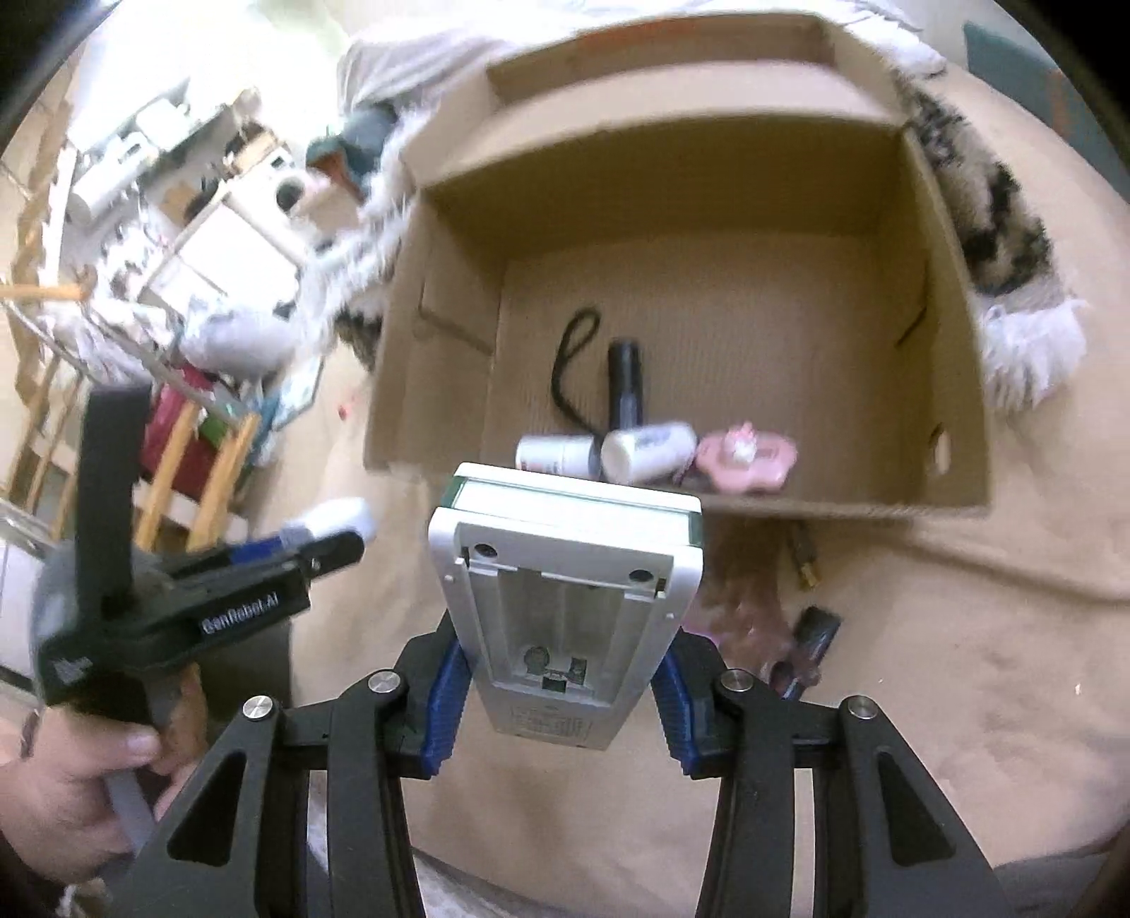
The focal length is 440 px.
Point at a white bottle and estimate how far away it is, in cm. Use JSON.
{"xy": [641, 454], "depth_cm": 21.4}
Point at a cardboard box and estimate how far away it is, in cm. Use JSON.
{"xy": [727, 183], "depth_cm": 18.2}
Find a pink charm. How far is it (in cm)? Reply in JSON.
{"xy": [739, 460], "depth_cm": 20.6}
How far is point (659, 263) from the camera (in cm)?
25.7
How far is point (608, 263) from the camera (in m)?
0.273
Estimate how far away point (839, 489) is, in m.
0.204
